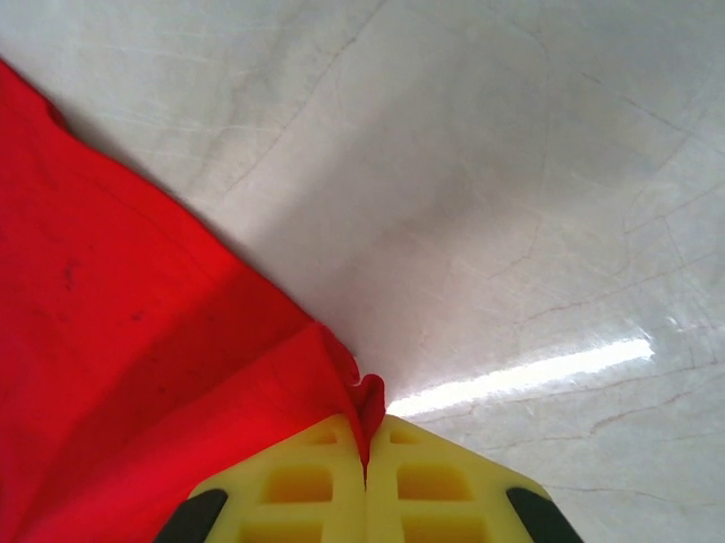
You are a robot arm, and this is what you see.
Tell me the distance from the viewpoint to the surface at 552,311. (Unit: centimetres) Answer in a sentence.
The surface at 552,311 is at a depth of 12.0 centimeters.
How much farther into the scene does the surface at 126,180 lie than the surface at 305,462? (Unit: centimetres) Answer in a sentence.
The distance from the camera to the surface at 126,180 exceeds that to the surface at 305,462 by 8.0 centimeters.
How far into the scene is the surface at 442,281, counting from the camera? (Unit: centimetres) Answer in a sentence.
In this image, the depth of the surface at 442,281 is roughly 12.8 centimeters.
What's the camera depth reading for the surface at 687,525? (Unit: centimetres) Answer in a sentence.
Along the camera's viewing axis, the surface at 687,525 is 13.1 centimeters out.
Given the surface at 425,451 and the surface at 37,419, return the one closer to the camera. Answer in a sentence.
Between the surface at 425,451 and the surface at 37,419, the one that comes first in depth is the surface at 425,451.
